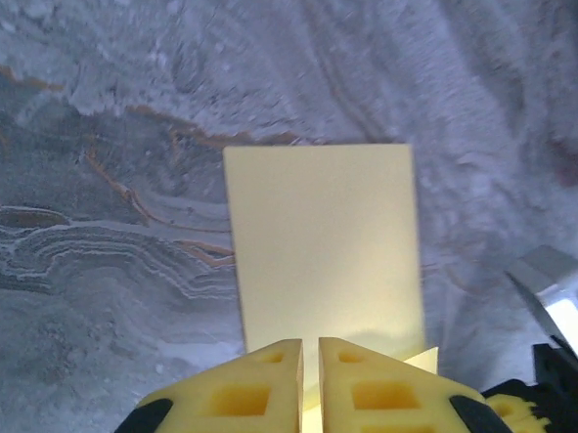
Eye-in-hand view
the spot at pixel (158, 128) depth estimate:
12.2 centimetres
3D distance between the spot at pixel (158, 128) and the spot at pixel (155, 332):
6.4 centimetres
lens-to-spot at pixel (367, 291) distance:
17.3 centimetres
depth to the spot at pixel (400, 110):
18.9 centimetres
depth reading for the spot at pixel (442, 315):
20.6 centimetres
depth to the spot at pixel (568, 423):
15.4 centimetres
